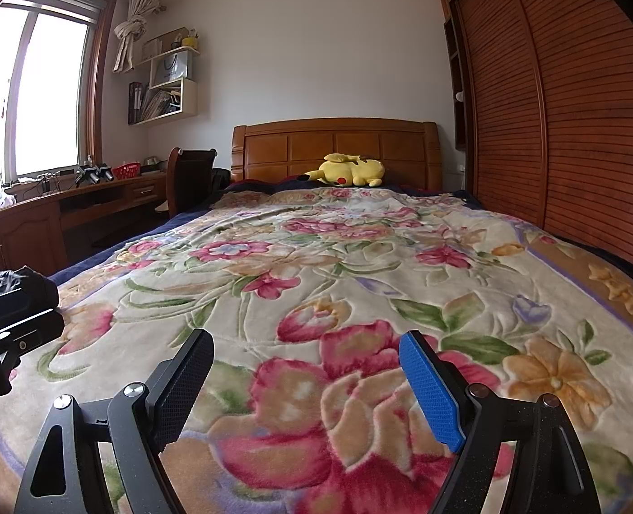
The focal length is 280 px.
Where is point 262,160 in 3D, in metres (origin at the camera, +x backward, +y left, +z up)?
(-1.765, 0.358, 0.640)

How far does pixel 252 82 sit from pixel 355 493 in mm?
2137

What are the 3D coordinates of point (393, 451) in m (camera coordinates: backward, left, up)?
(-0.174, -0.060, -0.151)

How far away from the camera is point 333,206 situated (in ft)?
4.187

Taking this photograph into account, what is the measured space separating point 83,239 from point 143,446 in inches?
60.52

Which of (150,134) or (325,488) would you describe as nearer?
(325,488)

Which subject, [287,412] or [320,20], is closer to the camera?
[287,412]

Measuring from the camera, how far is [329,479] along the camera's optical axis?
0.157 meters

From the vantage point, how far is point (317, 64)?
5.224ft

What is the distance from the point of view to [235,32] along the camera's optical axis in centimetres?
154.2

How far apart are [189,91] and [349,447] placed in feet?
7.163

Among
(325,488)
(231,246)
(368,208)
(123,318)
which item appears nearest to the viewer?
(325,488)

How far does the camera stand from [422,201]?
1.353 metres

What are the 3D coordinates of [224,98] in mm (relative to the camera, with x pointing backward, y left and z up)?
(-1740, 669, 1163)

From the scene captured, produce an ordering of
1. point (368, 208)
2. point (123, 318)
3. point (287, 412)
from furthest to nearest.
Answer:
point (368, 208) > point (123, 318) > point (287, 412)

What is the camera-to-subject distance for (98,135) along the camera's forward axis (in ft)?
4.415

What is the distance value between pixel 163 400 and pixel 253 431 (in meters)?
0.174

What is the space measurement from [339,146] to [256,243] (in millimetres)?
1198

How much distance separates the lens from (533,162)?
2.533ft

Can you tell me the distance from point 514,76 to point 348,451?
1.323 m

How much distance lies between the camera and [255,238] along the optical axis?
78.5 cm

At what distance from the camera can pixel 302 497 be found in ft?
0.468

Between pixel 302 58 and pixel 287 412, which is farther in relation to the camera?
pixel 302 58
